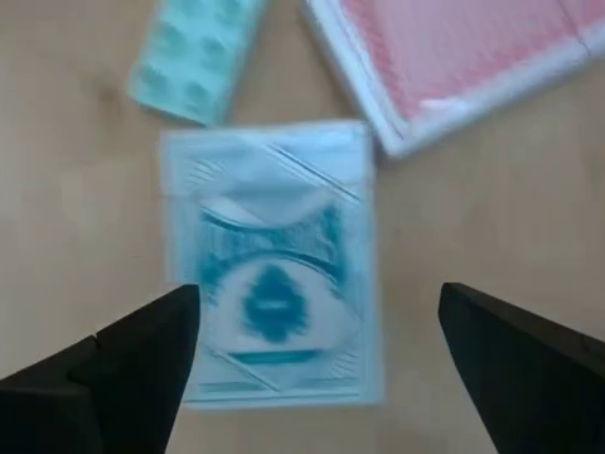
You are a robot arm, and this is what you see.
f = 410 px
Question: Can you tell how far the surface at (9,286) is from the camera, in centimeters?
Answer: 14.4cm

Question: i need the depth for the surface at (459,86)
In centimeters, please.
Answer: 13.1cm

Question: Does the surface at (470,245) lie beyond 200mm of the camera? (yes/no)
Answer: no

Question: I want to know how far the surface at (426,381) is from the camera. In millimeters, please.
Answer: 145mm

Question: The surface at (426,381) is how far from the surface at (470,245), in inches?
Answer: 2.0in

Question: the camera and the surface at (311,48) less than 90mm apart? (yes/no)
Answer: no

